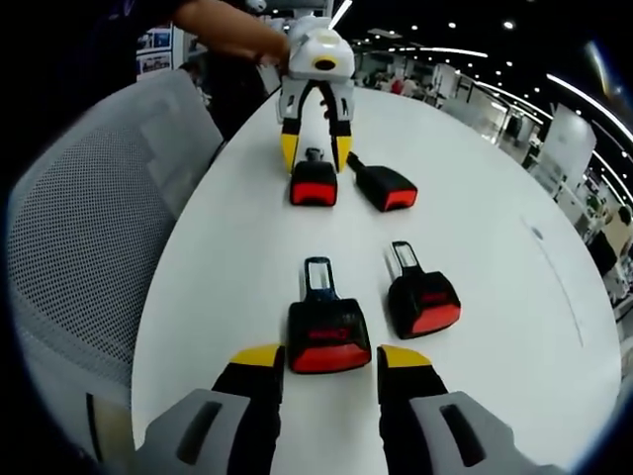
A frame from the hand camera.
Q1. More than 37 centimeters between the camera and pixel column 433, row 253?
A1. Nope

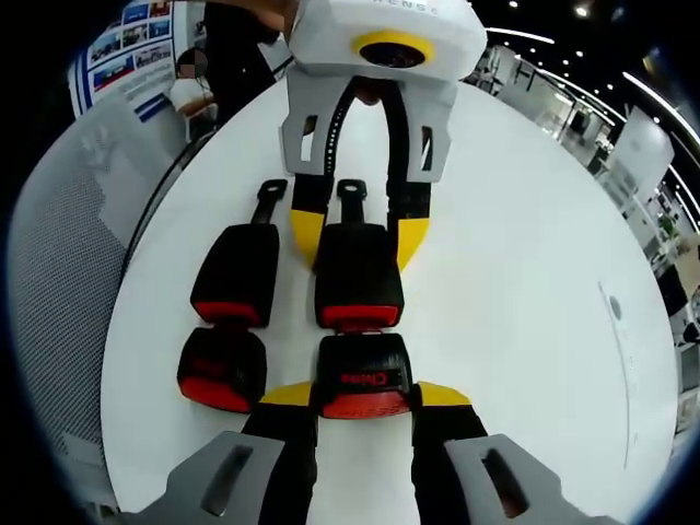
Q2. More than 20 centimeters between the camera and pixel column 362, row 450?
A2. Nope

